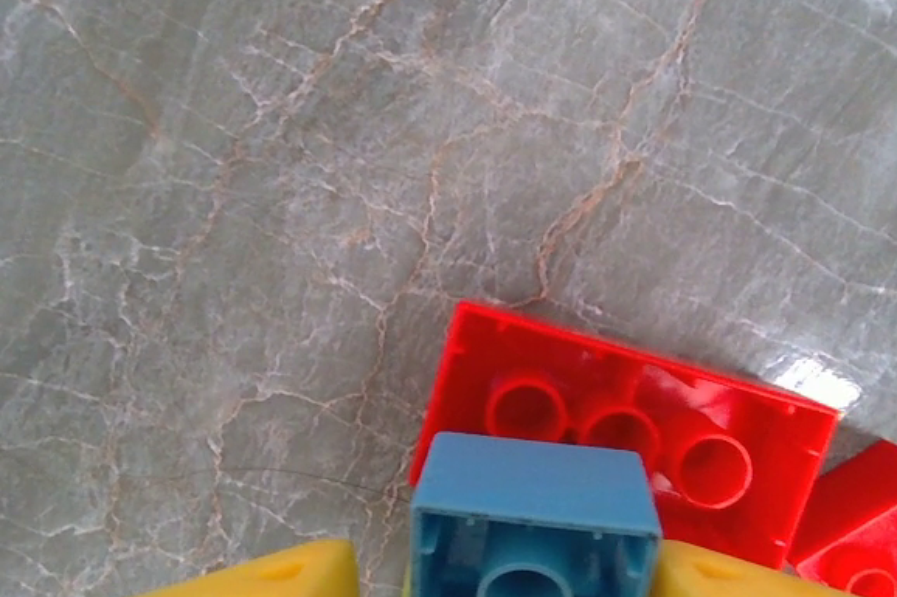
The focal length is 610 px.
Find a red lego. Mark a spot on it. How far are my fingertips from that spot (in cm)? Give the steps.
Where the fingertips would meet: pixel (496, 568), depth ≈ 9.4 cm
Red lego: pixel (733, 450), depth ≈ 10.0 cm
Ahead = object depth − fingertip depth = 10.0 − 9.4 = 0.6 cm
Right of the fingertips ≈ 3.9 cm
Down from the fingertips ≈ -1.7 cm
Straight-line distance = √(ahead² + right² + down²) = √(0.6² + 3.9² + (-1.7)²) = 4.3 cm
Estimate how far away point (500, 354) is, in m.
0.10
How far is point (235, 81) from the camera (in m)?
0.12
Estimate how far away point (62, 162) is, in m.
0.12
